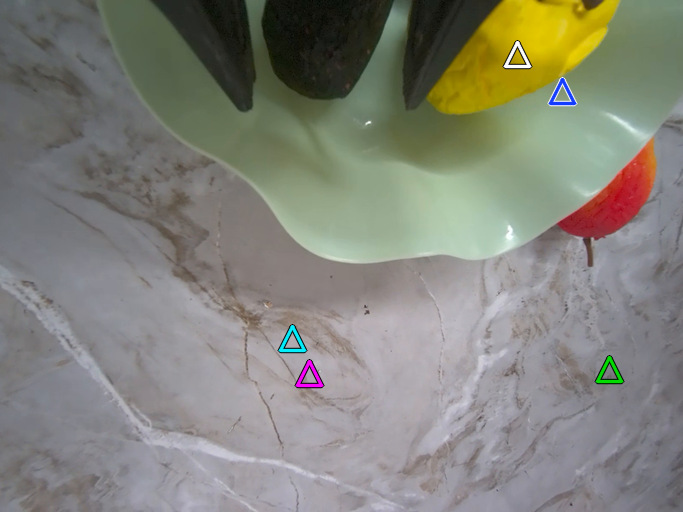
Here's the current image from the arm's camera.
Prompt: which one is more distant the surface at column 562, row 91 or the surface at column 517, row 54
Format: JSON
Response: {"result": "surface at column 562, row 91"}

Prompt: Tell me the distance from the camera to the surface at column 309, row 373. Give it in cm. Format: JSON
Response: {"result_cm": 19.3}

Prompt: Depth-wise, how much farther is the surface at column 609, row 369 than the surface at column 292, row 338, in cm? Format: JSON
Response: {"result_cm": 8.1}

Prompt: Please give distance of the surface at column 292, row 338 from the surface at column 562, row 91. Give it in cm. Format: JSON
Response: {"result_cm": 18.7}

